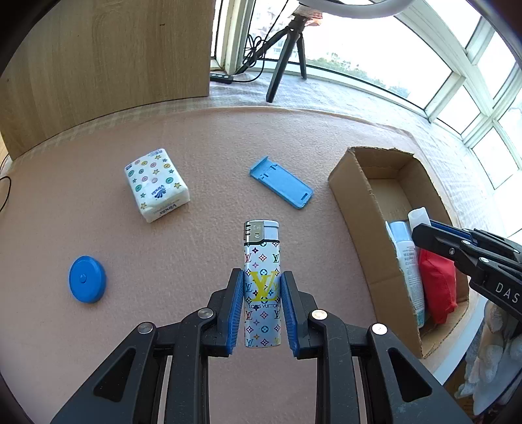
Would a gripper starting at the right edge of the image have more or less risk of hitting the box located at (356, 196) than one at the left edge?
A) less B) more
B) more
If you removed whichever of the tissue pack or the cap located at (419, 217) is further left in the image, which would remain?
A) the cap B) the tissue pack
A) the cap
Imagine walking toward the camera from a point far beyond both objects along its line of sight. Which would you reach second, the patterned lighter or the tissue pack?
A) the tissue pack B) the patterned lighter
B) the patterned lighter
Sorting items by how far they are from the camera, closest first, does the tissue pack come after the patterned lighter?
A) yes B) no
A) yes
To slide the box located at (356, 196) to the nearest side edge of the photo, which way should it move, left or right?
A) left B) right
B) right
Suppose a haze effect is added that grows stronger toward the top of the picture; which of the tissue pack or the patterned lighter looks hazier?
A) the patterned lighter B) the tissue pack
B) the tissue pack
